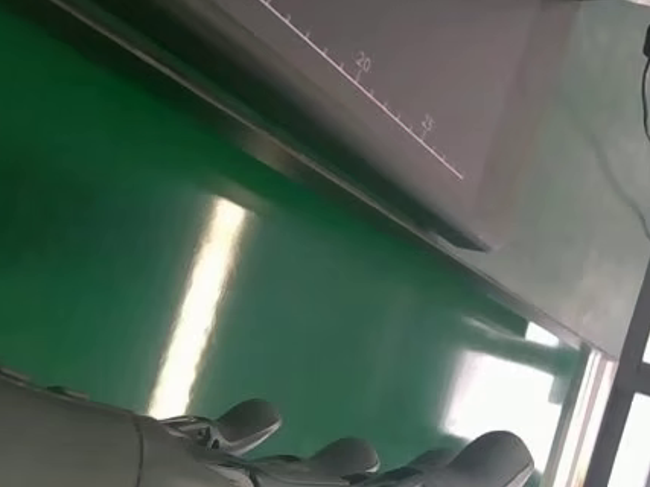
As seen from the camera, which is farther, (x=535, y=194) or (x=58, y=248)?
(x=535, y=194)

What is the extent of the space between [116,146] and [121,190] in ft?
0.05

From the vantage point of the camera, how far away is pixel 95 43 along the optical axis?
216mm

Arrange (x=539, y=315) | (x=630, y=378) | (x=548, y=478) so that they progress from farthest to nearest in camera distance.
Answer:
(x=630, y=378)
(x=548, y=478)
(x=539, y=315)

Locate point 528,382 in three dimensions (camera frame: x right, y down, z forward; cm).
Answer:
(17.4, 11.9, 54.5)

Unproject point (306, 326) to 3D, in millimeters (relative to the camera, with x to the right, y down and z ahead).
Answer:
(-9, 43, 340)

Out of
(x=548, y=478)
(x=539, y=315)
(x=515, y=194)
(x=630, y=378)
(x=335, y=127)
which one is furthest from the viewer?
(x=630, y=378)

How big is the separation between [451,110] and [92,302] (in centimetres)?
16.2

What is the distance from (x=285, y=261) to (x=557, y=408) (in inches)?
15.74

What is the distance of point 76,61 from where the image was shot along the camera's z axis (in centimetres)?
23.5

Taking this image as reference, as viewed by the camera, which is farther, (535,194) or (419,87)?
(535,194)

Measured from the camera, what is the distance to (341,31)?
219 millimetres

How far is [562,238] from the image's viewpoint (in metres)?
0.44

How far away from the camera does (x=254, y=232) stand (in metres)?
0.30

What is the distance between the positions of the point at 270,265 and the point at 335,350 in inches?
2.88

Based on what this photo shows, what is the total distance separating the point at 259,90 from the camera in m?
0.22

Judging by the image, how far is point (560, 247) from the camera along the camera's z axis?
0.44 meters

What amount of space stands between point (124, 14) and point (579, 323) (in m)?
0.42

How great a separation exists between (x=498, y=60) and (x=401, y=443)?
0.825 feet

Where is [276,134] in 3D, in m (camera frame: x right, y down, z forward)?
(-0.018, -0.040, 0.250)

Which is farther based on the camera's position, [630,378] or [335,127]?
[630,378]

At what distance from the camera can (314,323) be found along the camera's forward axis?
0.34 meters

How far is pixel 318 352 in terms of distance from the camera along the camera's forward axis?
349 millimetres
